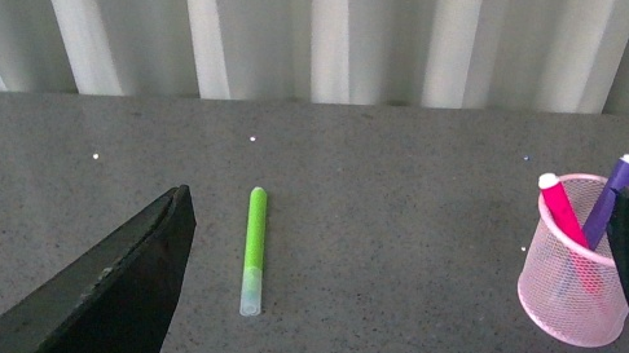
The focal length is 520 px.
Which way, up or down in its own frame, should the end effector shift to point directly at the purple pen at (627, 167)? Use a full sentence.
In the gripper's frame, pointing straight at the purple pen at (627, 167) requires the gripper to move down.

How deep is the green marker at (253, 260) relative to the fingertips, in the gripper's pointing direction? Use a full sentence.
Along where the gripper points, the separation between its tips and the green marker at (253, 260) is 22.8 cm.

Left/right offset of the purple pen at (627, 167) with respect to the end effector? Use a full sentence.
Compared with the fingertips, the purple pen at (627, 167) sits off to the side by 18.9 cm to the right.

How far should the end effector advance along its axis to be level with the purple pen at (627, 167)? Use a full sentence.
In the gripper's forward direction, the gap from the tips to the purple pen at (627, 167) measures 21.5 cm.

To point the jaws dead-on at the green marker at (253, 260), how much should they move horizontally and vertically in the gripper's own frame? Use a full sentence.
Aligning the claw with the green marker at (253, 260) in the tool frame takes 8.8 cm to the left and 26.0 cm down.

